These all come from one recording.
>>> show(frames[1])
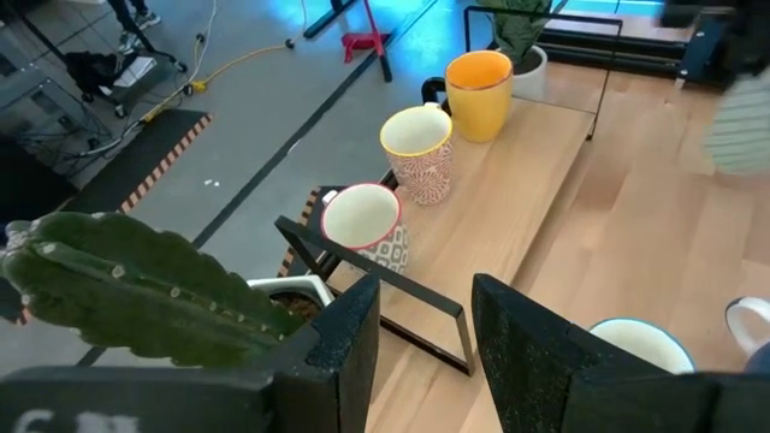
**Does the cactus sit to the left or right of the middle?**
Left.

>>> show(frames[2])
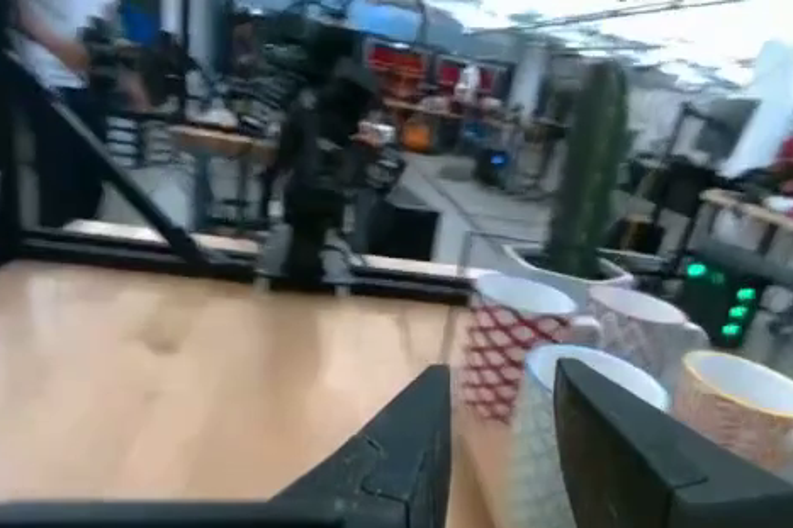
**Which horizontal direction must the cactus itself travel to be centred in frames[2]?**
Left.

